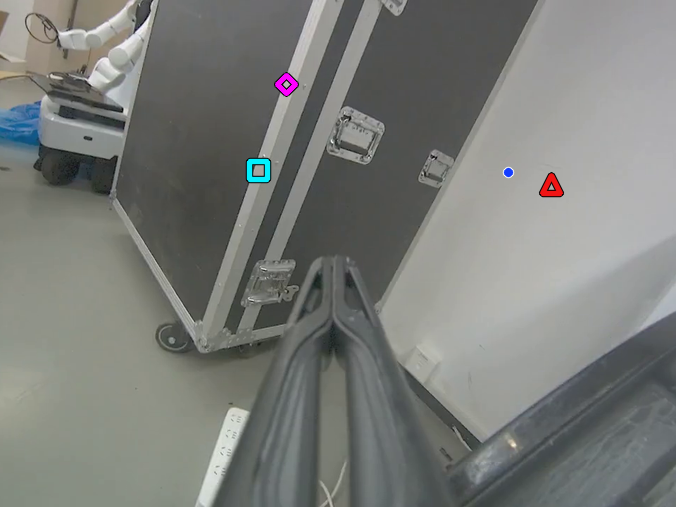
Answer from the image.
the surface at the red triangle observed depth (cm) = 105.9
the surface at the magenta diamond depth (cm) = 68.5
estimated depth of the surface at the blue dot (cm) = 115.3
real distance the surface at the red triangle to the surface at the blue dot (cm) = 14.1
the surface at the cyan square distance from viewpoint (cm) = 73.8
